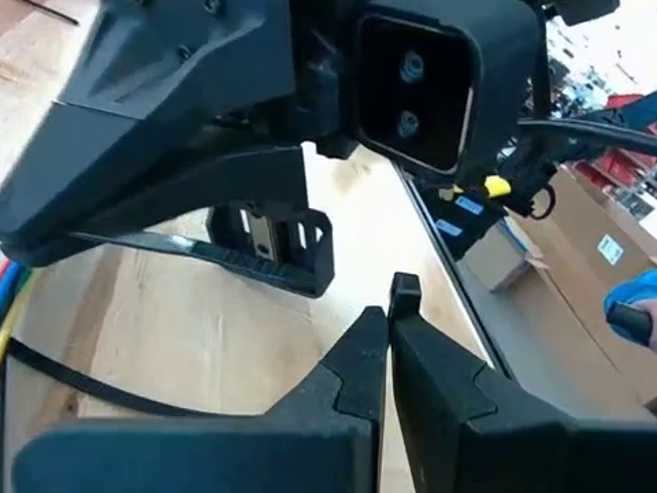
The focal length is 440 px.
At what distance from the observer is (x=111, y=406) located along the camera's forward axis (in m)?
0.138

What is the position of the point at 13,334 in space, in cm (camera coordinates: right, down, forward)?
(-9.7, 2.7, 13.7)

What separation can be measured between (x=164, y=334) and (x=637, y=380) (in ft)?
7.827

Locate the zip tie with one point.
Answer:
[404,286]

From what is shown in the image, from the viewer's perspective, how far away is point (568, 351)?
219.5 cm

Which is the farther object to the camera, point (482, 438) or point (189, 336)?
point (189, 336)

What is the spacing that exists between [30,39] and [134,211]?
0.223 m

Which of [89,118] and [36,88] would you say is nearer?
[89,118]

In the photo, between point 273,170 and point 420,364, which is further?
point 273,170

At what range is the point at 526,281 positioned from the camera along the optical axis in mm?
2433

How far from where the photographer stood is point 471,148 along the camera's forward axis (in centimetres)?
13.1

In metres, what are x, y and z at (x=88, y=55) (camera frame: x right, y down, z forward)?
(-0.063, -0.050, 0.117)

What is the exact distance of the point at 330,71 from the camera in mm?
135

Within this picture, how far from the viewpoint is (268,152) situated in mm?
135

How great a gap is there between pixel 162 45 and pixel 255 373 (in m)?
0.120

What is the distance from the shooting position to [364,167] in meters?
0.413

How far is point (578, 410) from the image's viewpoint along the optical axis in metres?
2.031

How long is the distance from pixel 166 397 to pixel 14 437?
0.042 m
